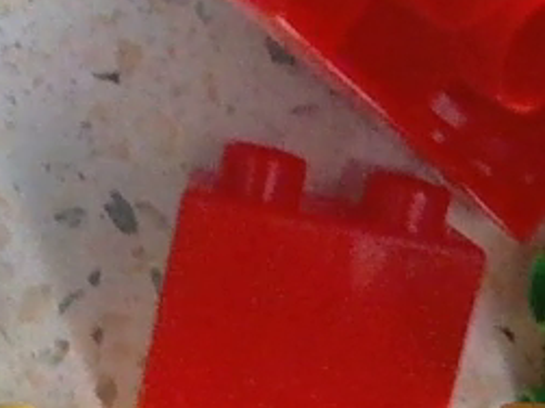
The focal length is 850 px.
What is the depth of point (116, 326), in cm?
10.0
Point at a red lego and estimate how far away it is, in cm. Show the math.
Location: (305, 363)
Edges: (152, 335), (450, 397)
Span in pixels = √((450 - 152)² + (397 - 335)²) = 304 px
True span ≈ 3.1 cm
Depth = focal length × true span / span in pixels = 850 × 3.1 / 304 = 8.7 cm
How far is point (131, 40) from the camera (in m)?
0.10
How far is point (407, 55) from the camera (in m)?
0.07
